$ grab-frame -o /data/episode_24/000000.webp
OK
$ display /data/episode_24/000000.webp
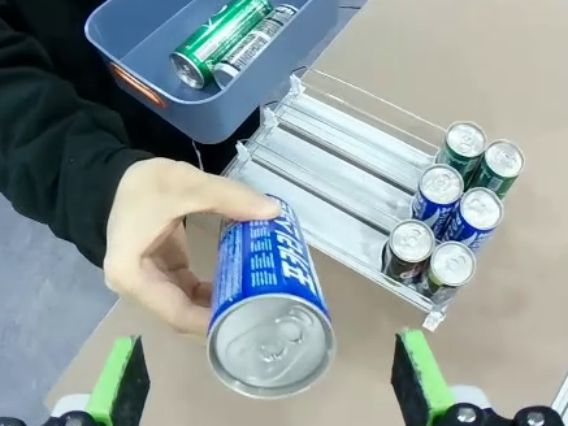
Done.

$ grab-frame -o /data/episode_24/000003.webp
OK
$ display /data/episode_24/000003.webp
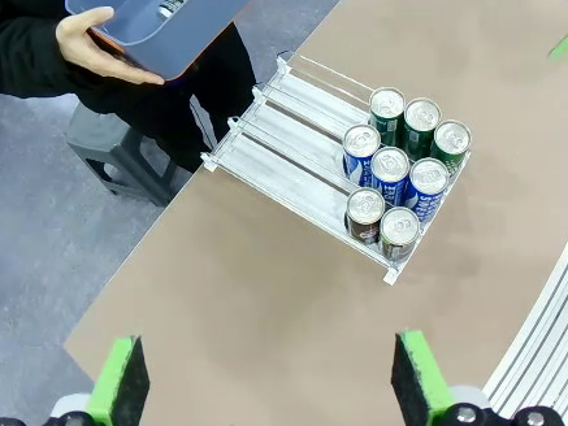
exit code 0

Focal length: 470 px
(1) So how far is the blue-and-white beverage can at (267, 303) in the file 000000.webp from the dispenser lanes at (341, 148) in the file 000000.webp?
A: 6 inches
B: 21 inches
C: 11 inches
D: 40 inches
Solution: B
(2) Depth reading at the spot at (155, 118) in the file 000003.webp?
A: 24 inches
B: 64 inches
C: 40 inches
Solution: C
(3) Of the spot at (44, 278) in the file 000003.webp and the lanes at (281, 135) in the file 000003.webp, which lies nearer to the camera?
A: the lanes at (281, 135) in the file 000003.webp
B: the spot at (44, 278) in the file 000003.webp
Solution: A
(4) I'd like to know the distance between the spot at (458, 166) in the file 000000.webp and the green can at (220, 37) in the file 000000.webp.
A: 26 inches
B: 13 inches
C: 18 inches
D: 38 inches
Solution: B
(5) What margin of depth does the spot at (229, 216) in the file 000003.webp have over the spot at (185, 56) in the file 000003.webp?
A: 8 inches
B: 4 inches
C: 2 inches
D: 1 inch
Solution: A
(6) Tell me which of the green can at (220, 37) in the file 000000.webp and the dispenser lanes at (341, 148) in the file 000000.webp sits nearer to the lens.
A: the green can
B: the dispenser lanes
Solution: A
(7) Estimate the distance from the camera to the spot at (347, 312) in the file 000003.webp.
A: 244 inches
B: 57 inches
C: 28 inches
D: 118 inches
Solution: C
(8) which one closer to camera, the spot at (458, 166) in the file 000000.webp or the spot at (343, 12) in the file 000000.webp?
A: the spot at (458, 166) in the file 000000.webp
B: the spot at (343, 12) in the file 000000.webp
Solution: A
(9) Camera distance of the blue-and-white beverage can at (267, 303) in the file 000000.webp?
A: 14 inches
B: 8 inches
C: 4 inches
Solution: B
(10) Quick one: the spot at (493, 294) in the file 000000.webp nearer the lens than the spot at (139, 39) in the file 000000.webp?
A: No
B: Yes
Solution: A
